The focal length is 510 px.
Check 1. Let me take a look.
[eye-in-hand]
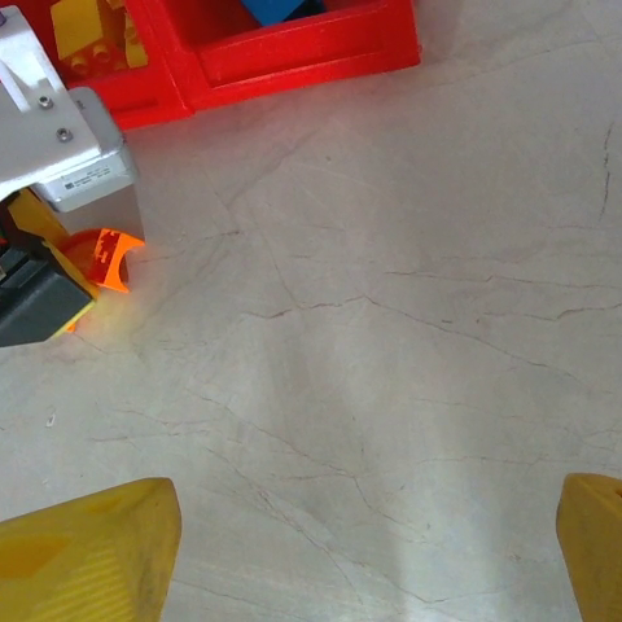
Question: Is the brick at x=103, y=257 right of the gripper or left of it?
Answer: left

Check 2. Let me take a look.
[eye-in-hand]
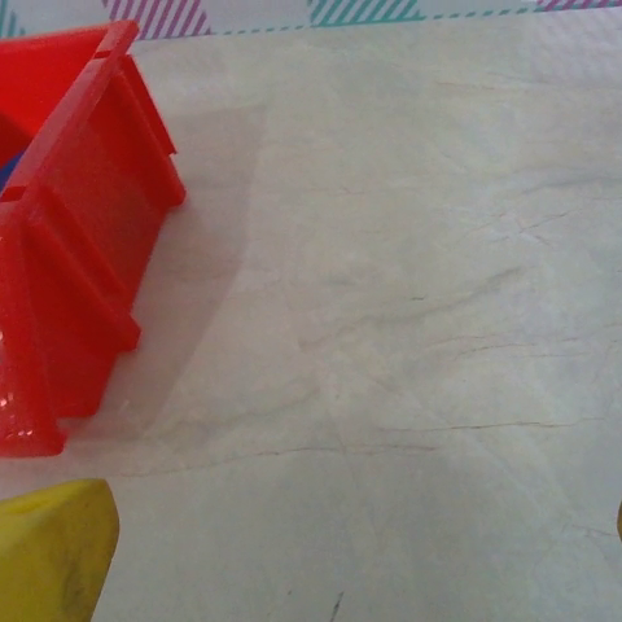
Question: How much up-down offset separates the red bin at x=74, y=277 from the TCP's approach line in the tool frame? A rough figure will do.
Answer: 1 centimeter up

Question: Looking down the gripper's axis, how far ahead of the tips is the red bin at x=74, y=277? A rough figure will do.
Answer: 8 centimeters

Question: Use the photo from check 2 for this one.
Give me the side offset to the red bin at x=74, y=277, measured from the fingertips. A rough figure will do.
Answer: 9 centimeters left

